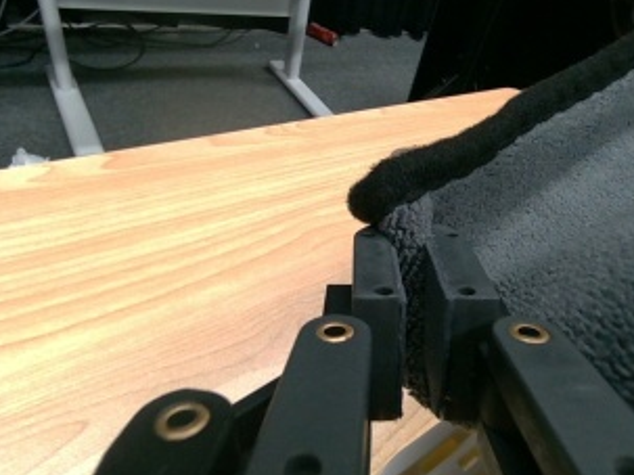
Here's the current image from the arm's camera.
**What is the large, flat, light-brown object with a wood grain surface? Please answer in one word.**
Table

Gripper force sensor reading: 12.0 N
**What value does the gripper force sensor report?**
12.0 N

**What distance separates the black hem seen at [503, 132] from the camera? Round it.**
It's roughly 5 in from the lens.

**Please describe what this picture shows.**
A black robotic gripper grasps the edge of a dark grey cloth with a black border above a wooden table, with carpet and white metal legs in the background.

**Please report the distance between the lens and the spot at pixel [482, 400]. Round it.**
3 in from the camera.

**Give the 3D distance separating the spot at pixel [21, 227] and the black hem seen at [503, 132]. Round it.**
About 10 in.

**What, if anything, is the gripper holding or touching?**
The gripper is holding the edge of a dark grey cloth.

